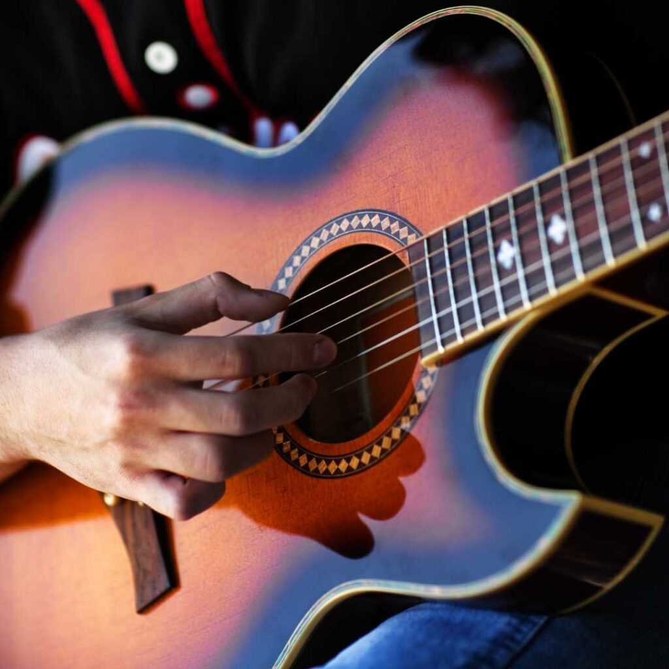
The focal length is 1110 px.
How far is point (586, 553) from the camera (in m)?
0.471
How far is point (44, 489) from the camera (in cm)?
68.3
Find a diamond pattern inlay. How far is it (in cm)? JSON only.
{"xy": [424, 374], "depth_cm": 52.1}
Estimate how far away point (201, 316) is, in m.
0.562
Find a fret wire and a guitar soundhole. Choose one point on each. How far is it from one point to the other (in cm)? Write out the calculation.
Fret wire: at (432, 298), depth ≈ 51.5 cm
Guitar soundhole: at (358, 339), depth ≈ 57.6 cm
Gap across the image ≈ 3.8 cm
Depth gap = 57.6 - 51.5 = 6.1 cm
Distance = √(gap across the image² + depth gap²) = √(3.8² + 6.1²) = 7.2 cm
